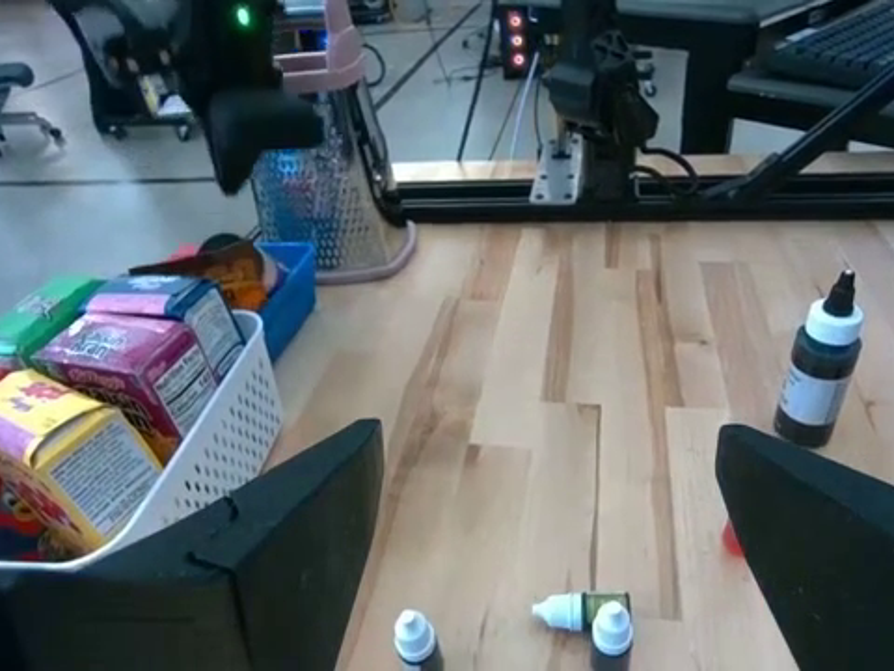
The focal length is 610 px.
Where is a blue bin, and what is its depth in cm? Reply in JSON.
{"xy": [287, 308], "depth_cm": 50.8}
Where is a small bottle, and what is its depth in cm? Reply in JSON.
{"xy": [824, 353], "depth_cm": 34.1}
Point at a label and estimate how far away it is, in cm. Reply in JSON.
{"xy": [812, 397], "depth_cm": 36.0}
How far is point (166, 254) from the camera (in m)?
2.536
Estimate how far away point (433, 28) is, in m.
5.137
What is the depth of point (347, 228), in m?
0.577
